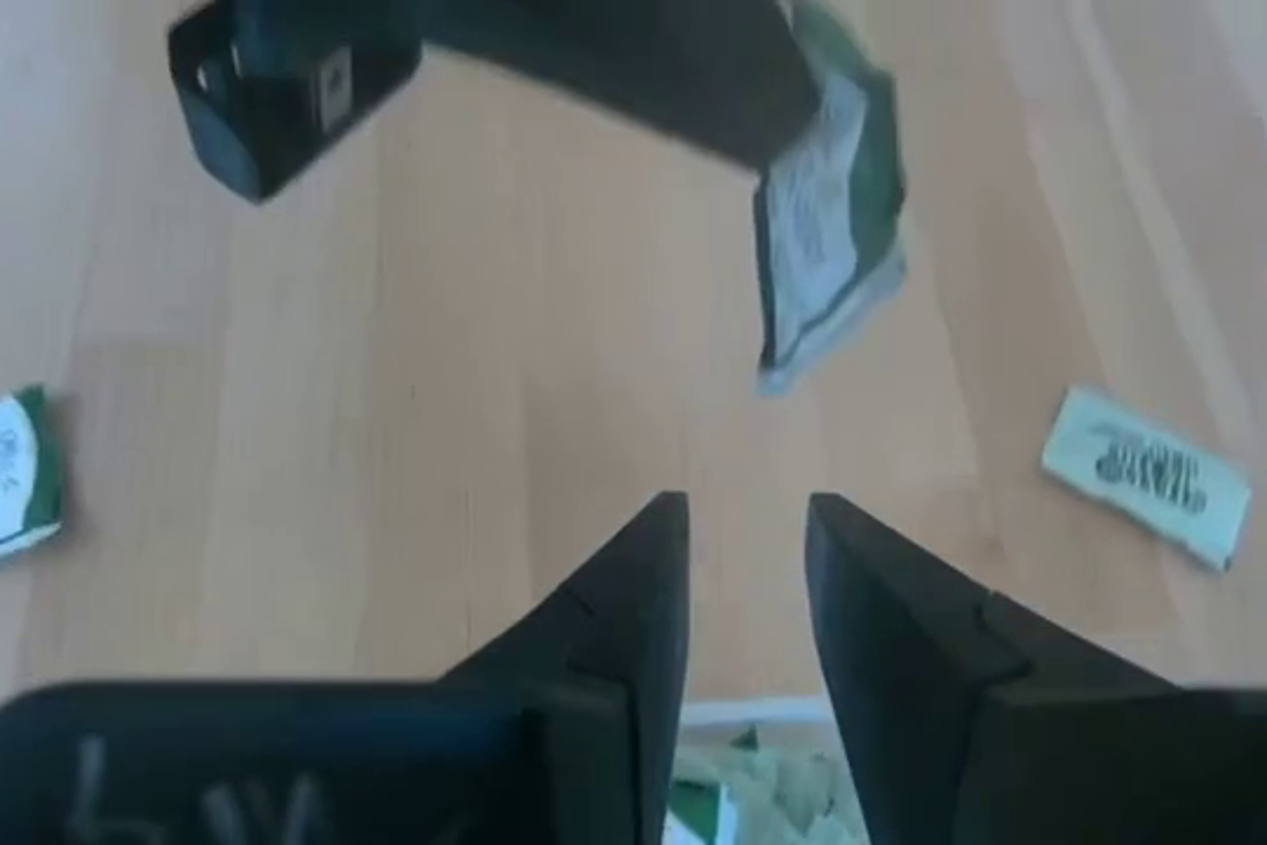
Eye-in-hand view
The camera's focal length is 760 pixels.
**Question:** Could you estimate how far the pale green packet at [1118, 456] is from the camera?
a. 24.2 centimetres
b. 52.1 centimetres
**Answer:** a. 24.2 centimetres

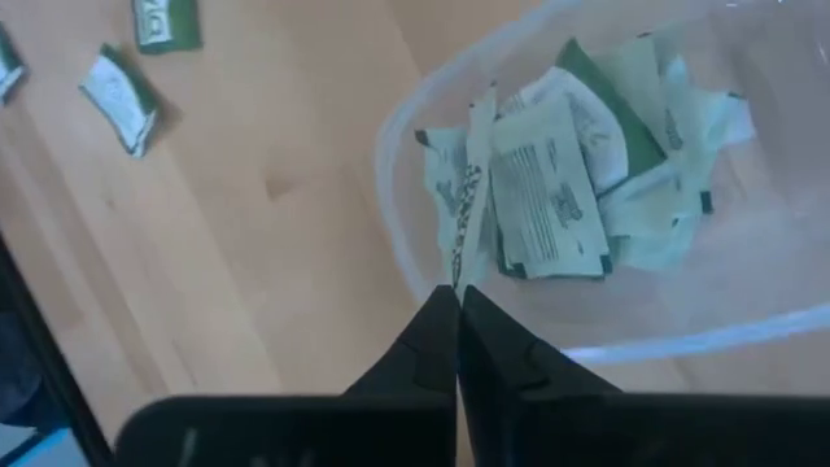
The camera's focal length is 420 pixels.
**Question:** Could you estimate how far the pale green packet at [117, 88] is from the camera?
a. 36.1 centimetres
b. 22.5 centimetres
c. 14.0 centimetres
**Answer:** b. 22.5 centimetres

